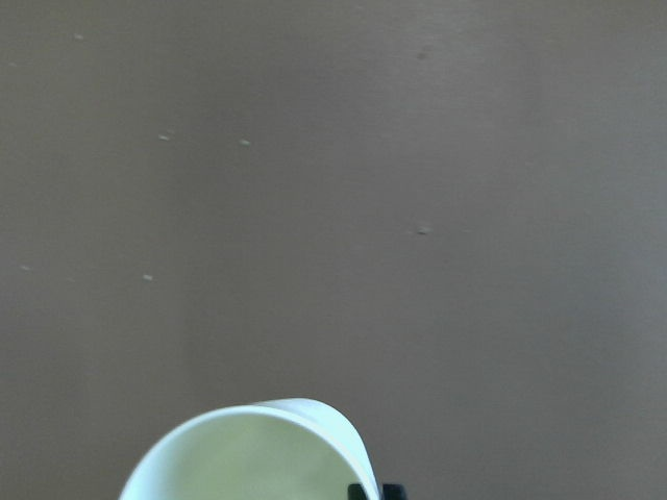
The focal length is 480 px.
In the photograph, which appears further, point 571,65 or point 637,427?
point 571,65

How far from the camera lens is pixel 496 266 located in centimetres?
23.4

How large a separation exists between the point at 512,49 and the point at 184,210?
19.0cm

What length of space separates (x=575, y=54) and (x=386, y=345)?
0.575 ft

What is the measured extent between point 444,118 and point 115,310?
198 millimetres

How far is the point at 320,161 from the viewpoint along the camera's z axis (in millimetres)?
251

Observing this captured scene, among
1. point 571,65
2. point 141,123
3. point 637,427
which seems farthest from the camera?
point 141,123

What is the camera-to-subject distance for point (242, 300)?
246 millimetres

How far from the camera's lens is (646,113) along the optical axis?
9.29 inches

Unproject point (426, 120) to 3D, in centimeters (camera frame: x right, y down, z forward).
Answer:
(4.7, -6.6, 24.8)

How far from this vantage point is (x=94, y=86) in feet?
0.890

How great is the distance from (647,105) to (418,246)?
132 millimetres

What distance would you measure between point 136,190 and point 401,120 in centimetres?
14.6

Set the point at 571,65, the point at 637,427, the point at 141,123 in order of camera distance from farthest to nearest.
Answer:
the point at 141,123
the point at 571,65
the point at 637,427

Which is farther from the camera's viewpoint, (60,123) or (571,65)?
(60,123)

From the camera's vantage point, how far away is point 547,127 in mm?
240

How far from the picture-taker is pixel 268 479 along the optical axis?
211mm

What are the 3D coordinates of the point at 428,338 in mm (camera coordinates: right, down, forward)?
(45, 43, 233)

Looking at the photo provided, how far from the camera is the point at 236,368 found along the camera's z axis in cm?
24.1

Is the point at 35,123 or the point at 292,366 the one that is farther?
the point at 35,123

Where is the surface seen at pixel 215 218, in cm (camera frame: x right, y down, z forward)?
(-6.3, -1.6, 25.3)

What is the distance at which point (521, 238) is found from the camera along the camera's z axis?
9.23 inches

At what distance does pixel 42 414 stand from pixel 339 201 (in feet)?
0.622
